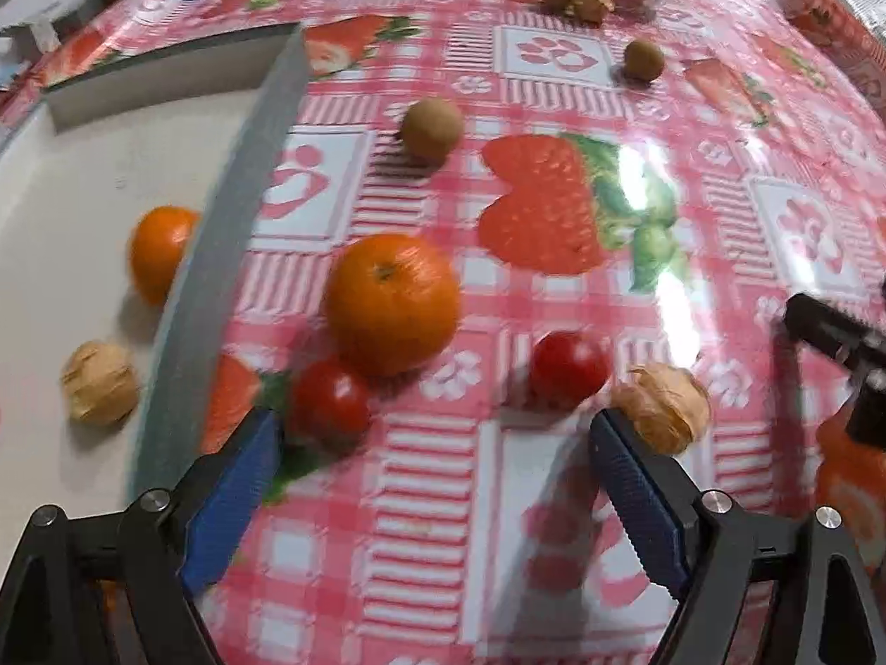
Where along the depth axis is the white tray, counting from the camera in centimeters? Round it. 19
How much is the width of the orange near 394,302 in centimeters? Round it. 4
